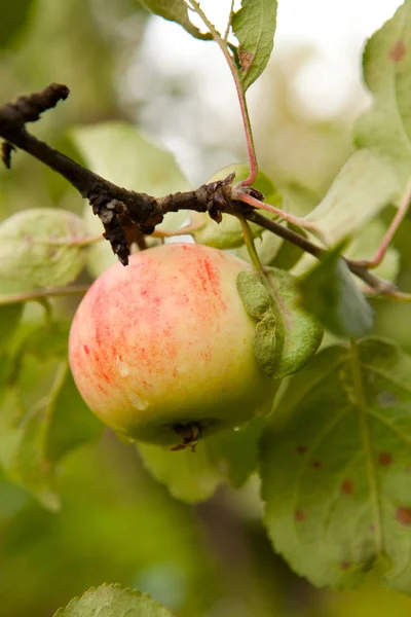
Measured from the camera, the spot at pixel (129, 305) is 34.8 centimetres away.
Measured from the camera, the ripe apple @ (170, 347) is 34.1 centimetres away.
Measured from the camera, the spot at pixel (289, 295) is 35.9 centimetres away.
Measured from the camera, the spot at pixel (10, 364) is 49.0 centimetres away.
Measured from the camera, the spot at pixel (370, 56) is 42.8 centimetres away.
